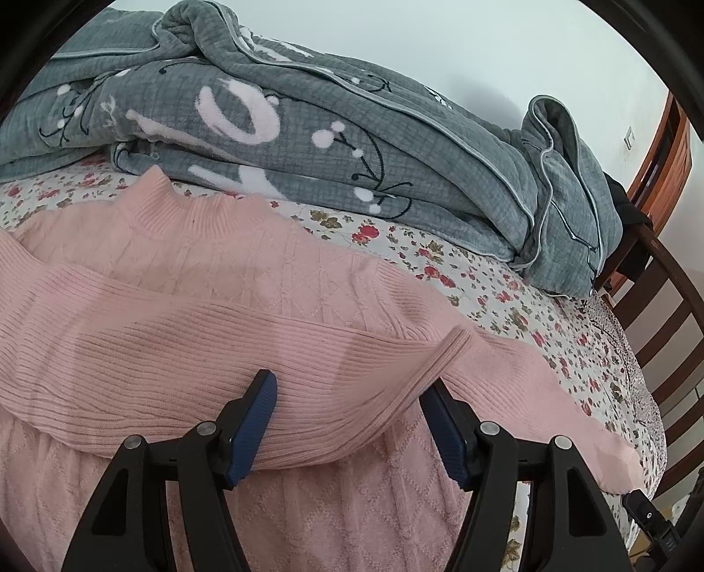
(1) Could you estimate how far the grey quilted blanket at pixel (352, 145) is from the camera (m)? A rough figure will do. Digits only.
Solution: 0.25
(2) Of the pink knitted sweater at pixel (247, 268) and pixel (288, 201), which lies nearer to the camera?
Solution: pink knitted sweater at pixel (247, 268)
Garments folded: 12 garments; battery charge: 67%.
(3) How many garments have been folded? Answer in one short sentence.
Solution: 12 garments have been folded.
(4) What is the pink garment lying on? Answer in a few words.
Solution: A white cloth with a floral print.
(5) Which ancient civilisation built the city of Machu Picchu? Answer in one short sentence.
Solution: Machu Picchu was built by the Inca.
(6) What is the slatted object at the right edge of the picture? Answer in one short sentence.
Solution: It is a curved piece of dark brown wooden furniture with slats, like a chair back or a bed rail.
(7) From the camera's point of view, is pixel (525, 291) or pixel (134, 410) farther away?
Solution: pixel (525, 291)
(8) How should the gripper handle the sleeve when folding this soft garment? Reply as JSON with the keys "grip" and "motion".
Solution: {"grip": "pinch the sleeve gently near the cuff without snagging the knit", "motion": "lift it a little, lay it slowly across the body, then release"}
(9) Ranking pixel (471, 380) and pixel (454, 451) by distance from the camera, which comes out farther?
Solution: pixel (471, 380)
